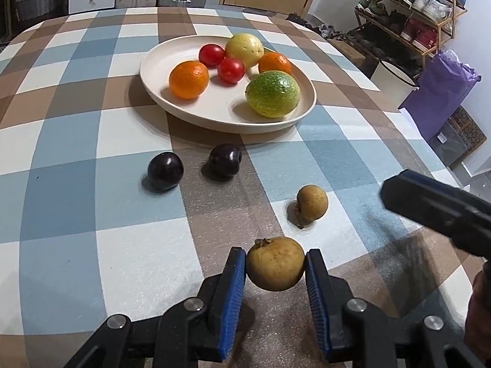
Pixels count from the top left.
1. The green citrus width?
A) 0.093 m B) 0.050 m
B
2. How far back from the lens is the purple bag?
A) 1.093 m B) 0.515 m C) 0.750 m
A
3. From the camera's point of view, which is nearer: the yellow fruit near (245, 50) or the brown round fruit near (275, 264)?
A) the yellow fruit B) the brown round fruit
B
